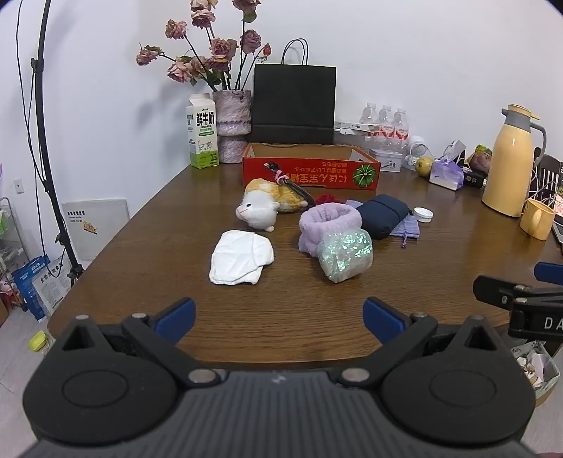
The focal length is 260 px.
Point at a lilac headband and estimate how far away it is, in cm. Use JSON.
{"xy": [329, 226], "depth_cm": 32.8}
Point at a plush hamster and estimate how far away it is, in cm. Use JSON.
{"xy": [264, 203], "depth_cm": 40.0}
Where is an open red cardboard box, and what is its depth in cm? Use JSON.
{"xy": [311, 173], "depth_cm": 58.6}
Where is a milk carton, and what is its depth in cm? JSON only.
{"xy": [202, 136], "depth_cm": 72.7}
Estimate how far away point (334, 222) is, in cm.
33.4
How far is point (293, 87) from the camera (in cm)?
70.9
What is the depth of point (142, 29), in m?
0.65
